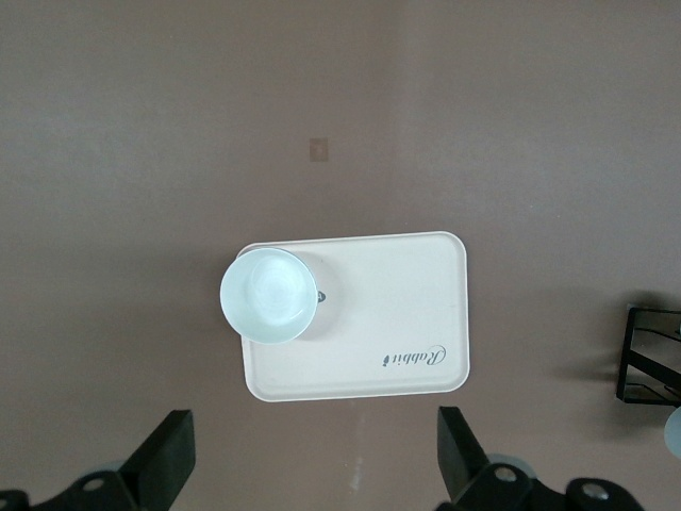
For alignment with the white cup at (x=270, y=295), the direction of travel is left.
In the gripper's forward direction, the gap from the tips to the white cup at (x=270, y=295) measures 15.0 in.
